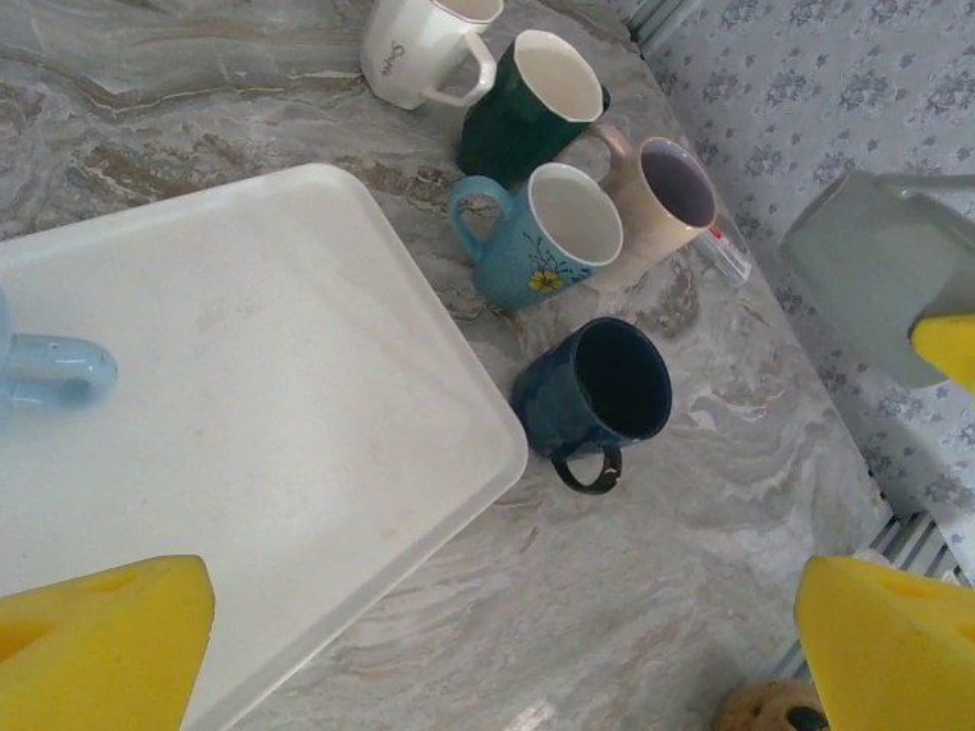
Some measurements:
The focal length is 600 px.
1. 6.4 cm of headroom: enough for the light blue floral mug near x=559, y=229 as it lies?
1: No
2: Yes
1
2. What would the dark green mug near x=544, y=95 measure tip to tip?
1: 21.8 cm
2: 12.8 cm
2
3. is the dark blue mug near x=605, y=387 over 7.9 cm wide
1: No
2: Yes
2
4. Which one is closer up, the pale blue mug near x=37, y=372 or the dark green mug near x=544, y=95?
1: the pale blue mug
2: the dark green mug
1
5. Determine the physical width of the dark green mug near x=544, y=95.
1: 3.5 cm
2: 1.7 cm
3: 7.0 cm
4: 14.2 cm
3
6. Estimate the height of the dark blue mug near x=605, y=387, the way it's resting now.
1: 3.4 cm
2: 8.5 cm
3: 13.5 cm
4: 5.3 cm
2
